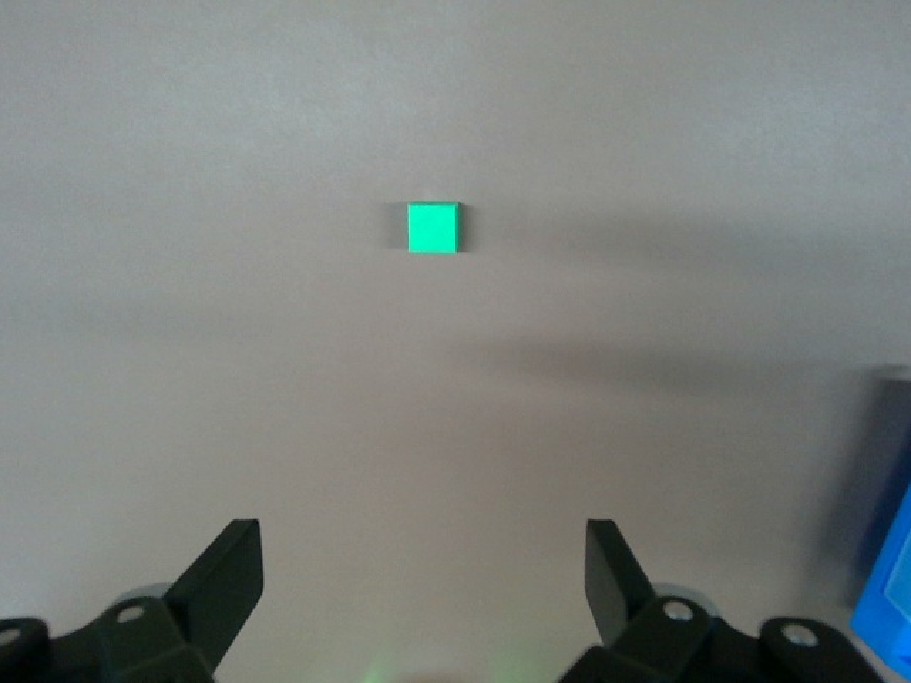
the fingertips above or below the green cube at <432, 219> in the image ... below
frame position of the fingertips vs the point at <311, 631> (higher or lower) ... higher
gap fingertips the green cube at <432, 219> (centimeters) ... 27
